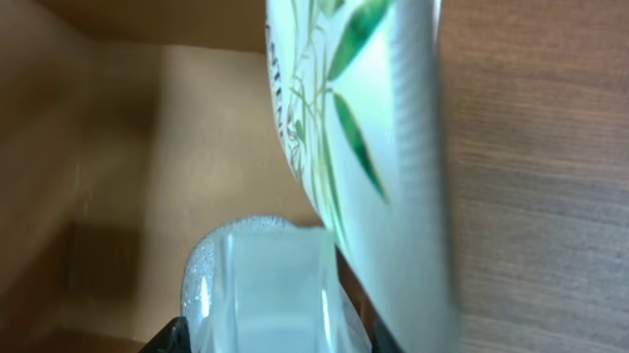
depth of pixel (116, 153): 24 centimeters
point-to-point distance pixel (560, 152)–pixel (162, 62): 23 centimeters
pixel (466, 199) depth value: 23 centimeters
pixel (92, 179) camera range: 24 centimeters
